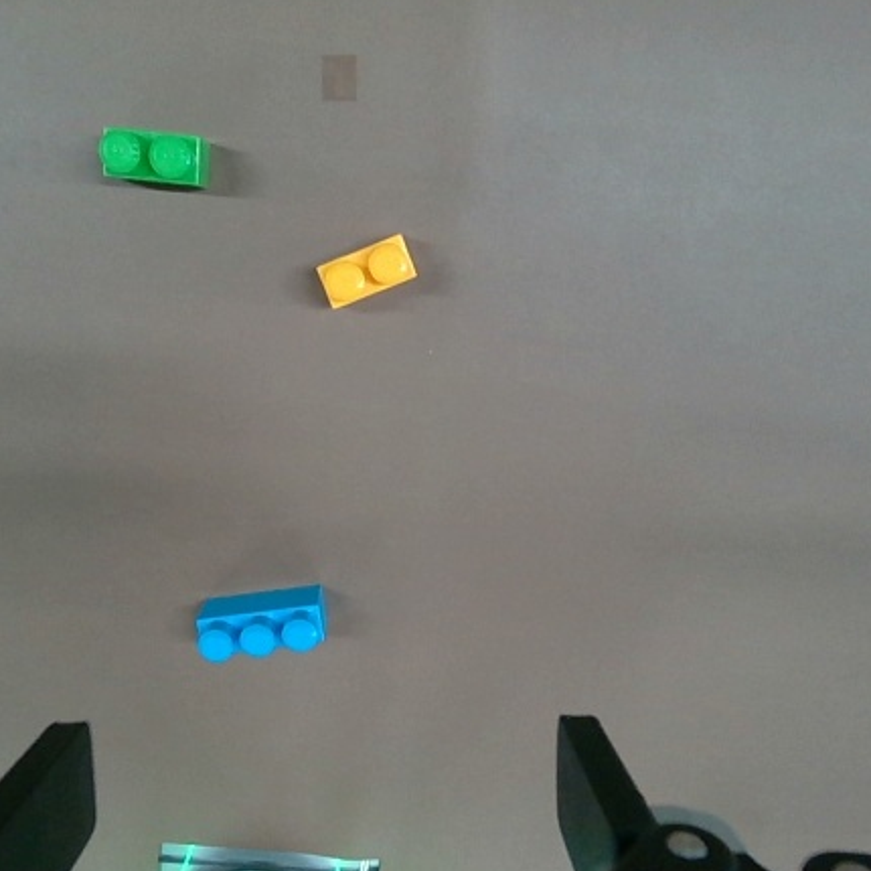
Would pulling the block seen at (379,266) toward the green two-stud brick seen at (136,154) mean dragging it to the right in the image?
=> no
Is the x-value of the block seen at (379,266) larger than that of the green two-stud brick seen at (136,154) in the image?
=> yes
